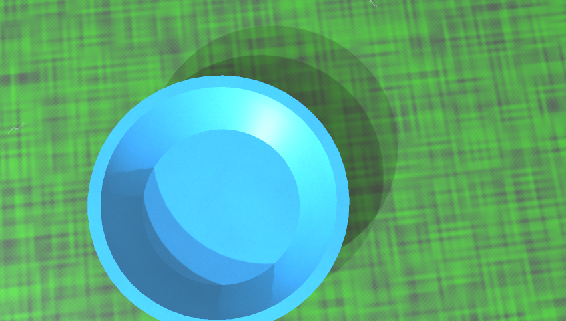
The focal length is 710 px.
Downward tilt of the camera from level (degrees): 77
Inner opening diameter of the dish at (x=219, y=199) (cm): 8.5
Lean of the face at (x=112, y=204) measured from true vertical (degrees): 43
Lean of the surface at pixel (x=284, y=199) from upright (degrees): 90
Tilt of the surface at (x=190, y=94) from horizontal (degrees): 49
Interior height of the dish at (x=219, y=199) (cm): 1.3
